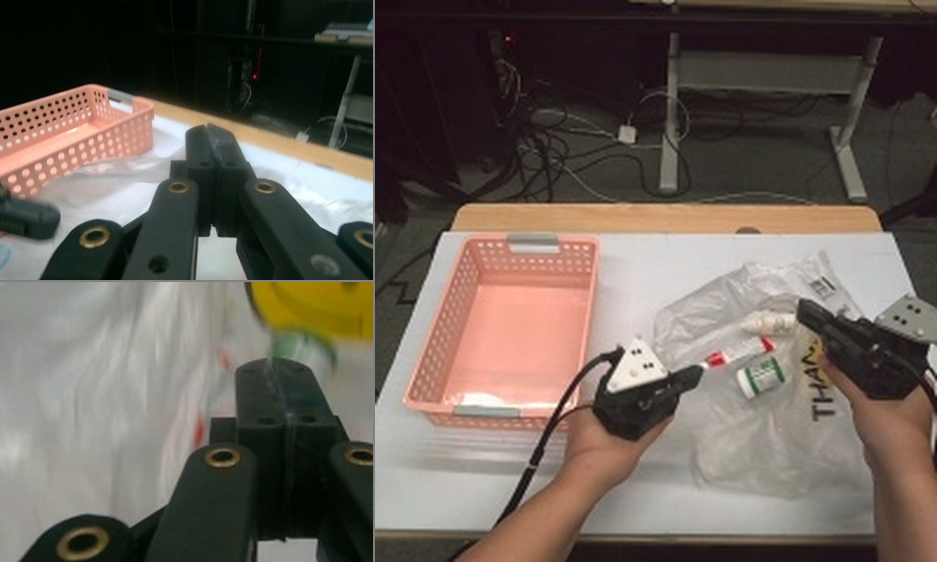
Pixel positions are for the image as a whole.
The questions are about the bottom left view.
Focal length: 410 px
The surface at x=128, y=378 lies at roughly twenty-seven centimetres from the camera.
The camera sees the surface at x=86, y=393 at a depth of twenty-six centimetres.
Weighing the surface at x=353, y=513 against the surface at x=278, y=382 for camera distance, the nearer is the surface at x=353, y=513.
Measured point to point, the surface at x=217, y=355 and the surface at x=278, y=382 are eighteen centimetres apart.
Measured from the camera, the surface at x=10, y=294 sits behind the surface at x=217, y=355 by five centimetres.
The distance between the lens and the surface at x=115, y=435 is twenty-four centimetres.
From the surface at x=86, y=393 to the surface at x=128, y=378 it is three centimetres.
